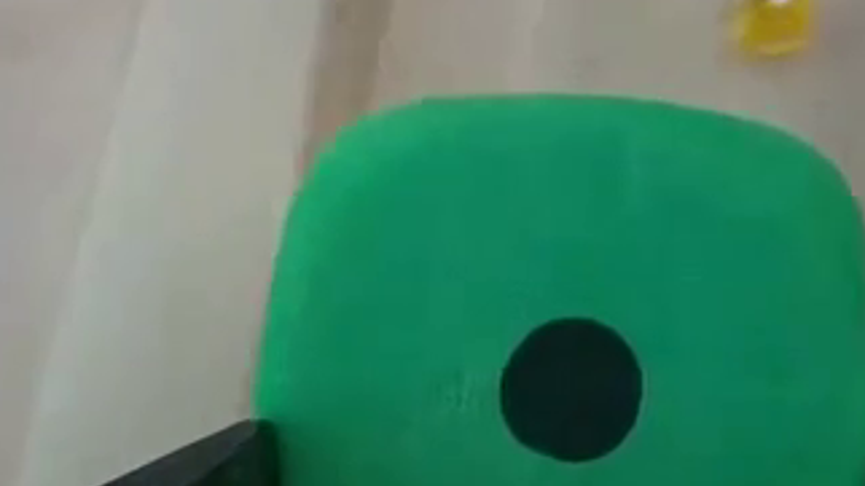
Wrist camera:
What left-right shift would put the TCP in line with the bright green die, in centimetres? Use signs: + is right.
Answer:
-0.4
